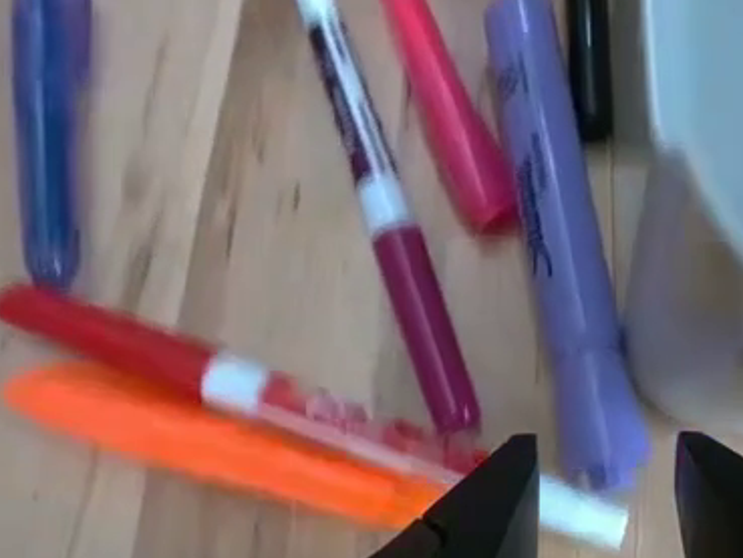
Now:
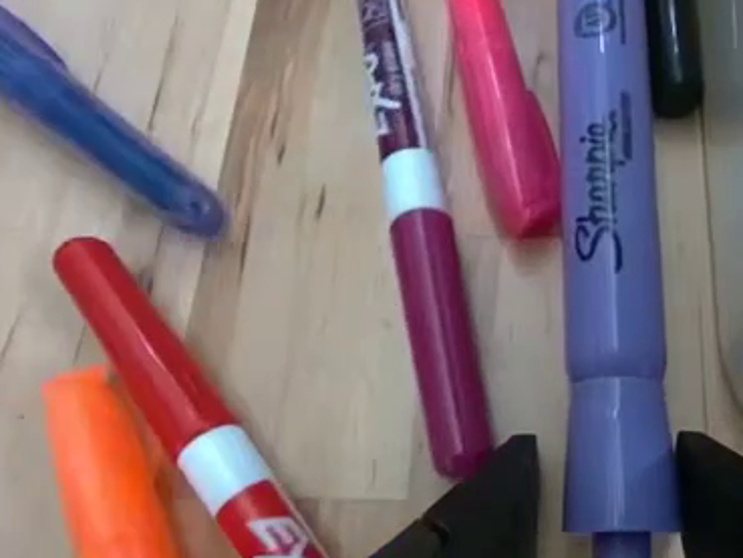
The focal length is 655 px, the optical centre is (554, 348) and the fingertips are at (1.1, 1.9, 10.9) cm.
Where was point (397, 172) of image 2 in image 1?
[372, 194]
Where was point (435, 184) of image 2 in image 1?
[404, 204]
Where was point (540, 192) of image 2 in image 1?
[495, 198]
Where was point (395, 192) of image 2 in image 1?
[373, 211]
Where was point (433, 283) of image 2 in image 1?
[416, 285]
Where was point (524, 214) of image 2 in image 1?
[486, 215]
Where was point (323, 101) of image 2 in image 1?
[296, 113]
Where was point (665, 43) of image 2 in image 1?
[583, 84]
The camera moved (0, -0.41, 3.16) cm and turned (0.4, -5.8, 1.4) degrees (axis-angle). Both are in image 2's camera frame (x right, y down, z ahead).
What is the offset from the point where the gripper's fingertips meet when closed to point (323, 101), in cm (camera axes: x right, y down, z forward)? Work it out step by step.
In image 1: (296, 113)
Lens distortion: small
With the camera's turn undone = (296, 113) rotated by (-0.4, 5.8, -1.4) degrees = (365, 131)
Disparity in x = 365 − 323 = 42 px
Pixels from centre = 365 − 554 = -189 px
Depth = (focal length × move right − pixels from centre × move ahead) / disparity = (655 × 0 − (-189) × 3.16) / 42 = (0 − (-597.24)) / 42 = 597.24 / 42 = 14.2 cm
Right of the camera = (x − centre x) × depth / focal length = (323 − 554) × 14.2 / 655 = -5.0 cm
Down from the camera = (y − centre y) × depth / focal length = (101 − 348) × 14.2 / 655 = -5.4 cm
From the fingertips = (right, down, depth) − fingertips = (-5.0, -5.4, 14.2) − (1.1, 1.9, 10.9) = (-6.1, -7.3, 3.3) cm
Between the fingers? no
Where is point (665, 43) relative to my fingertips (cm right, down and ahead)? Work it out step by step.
In image 1: (583, 84)
Lens distortion: small
With the camera's turn undone = (583, 84) rotated by (-0.4, 5.8, -1.4) degrees = (643, 85)
Disparity in y = 85 − 43 = 42 px
Pixels from centre = 85 − 348 = -263 px
Depth = (focal length × move down − pixels from centre × move ahead) / disparity = (655 × (-0.41) − (-263) × 3.16) / 42 = (-268.55 − (-831.08)) / 42 = 562.53 / 42 = 13.4 cm
Right of the camera = (x − centre x) × depth / focal length = (665 − 554) × 13.4 / 655 = 2.3 cm
Down from the camera = (y − centre y) × depth / focal length = (43 − 348) × 13.4 / 655 = -6.2 cm
From the fingertips = (right, down, depth) − fingertips = (2.3, -6.2, 13.4) − (1.1, 1.9, 10.9) = (1.2, -8.1, 2.5) cm
Between the fingers? no
